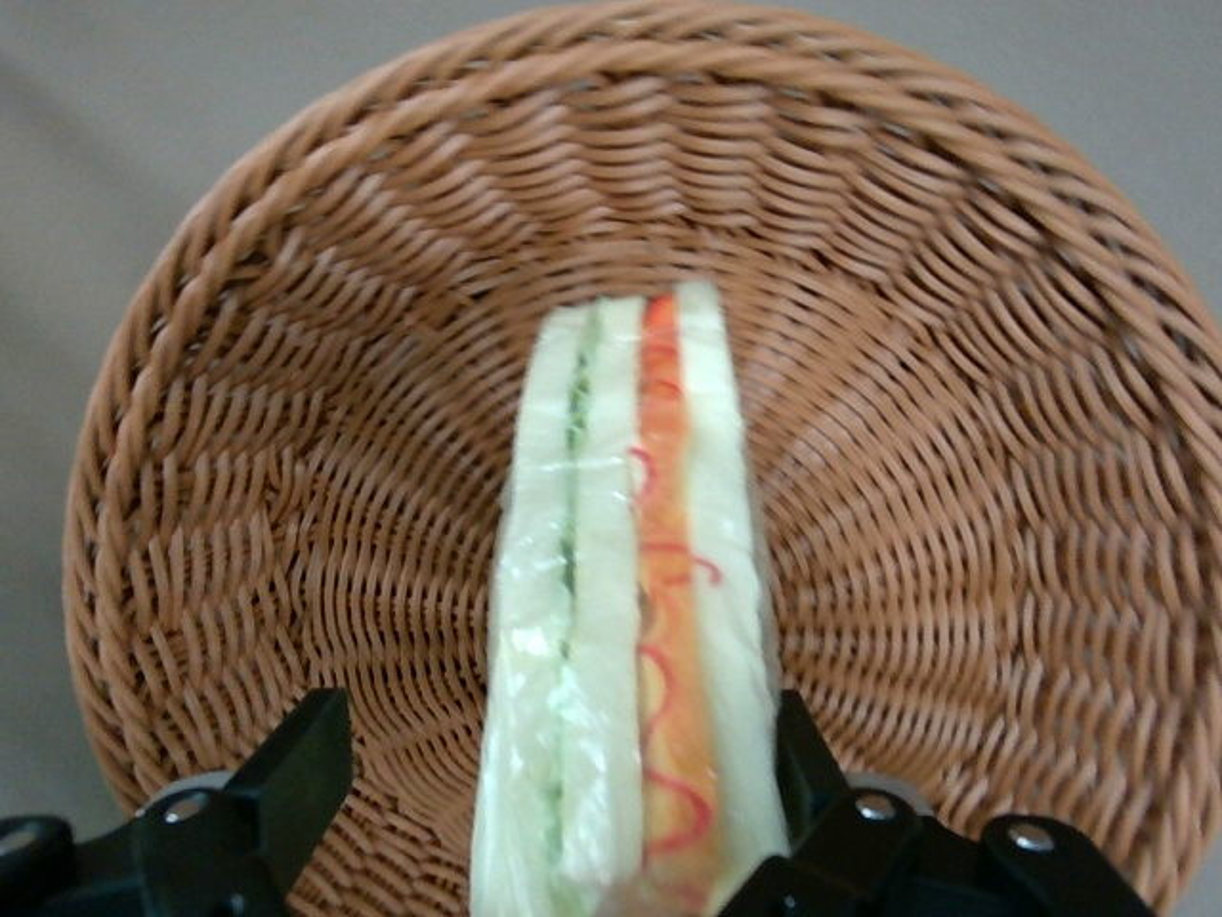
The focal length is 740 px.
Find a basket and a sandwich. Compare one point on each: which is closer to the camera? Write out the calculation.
Basket: at (287, 478), depth ≈ 21.7 cm
Sandwich: at (632, 652), depth ≈ 13.0 cm
Comparison: 13.0 < 21.7
Answer: sandwich
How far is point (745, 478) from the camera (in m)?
0.156
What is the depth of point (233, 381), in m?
0.192
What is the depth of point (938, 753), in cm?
22.1
